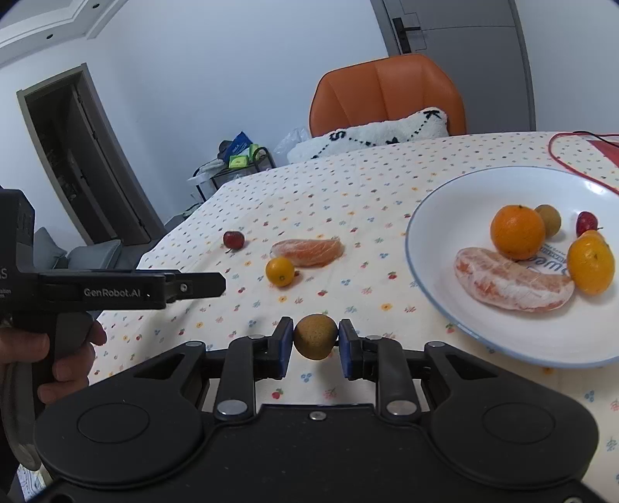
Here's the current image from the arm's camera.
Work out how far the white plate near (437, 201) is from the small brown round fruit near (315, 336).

16.2 cm

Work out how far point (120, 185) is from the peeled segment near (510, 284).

321.1 cm

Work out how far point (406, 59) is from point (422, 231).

84.7 cm

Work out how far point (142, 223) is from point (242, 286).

303.3 cm

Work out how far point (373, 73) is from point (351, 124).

20.1 cm

